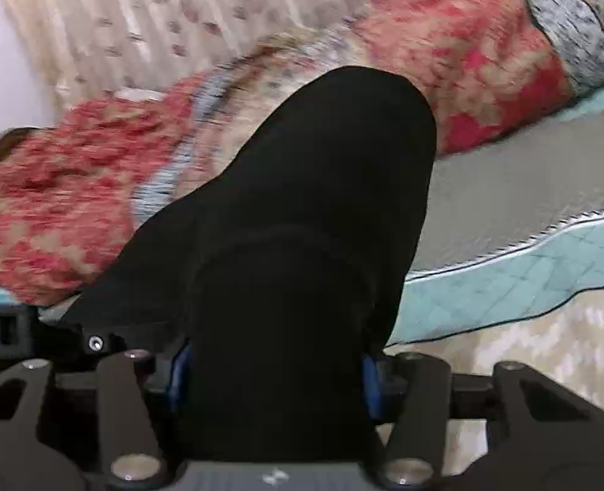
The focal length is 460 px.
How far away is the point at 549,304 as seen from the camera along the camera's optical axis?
0.287 meters

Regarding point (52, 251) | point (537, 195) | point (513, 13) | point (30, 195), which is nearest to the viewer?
point (537, 195)

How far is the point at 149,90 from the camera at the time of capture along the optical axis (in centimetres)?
123.3

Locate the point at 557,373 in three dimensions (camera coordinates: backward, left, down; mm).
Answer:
(-241, -154, 77)

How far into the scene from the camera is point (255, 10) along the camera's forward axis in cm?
115.7

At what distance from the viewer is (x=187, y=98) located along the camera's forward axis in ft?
3.258

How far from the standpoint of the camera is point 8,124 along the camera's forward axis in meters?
1.253

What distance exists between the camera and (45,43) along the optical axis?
1.325 m

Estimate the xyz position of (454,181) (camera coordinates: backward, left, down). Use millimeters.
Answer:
(-518, -178, -73)

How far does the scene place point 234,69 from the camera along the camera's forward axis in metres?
0.913

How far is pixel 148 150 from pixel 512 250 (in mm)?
842

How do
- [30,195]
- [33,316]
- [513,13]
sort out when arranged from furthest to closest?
[30,195], [513,13], [33,316]

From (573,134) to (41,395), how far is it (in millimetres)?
552

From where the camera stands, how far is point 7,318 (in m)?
0.140

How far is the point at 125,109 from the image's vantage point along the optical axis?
112.8 cm

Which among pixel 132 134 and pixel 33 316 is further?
pixel 132 134

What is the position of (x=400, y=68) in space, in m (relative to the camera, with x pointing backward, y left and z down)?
(-0.559, -0.130, -0.226)

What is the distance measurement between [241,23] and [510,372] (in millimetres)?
1293

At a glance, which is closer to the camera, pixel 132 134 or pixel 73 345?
pixel 73 345

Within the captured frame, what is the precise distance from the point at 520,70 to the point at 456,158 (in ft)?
0.473

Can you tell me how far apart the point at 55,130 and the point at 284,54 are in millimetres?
752

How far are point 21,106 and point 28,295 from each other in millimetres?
851

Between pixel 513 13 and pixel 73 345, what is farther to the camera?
pixel 513 13
